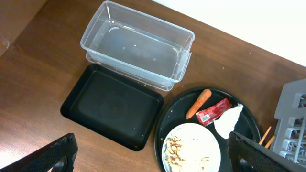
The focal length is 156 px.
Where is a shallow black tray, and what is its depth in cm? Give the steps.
Location: (115, 107)
Endpoints: (74, 86), (153, 125)
Size in the image = sqrt((153 - 74)^2 + (125 - 86)^2) = 88 px
Real size: about 28.0 cm
Distance = focal length * real size / size in the image = 156 * 28.0 / 88 = 49.6 cm
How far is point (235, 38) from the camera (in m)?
0.649
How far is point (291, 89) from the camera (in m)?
0.566
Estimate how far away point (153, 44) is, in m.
0.586
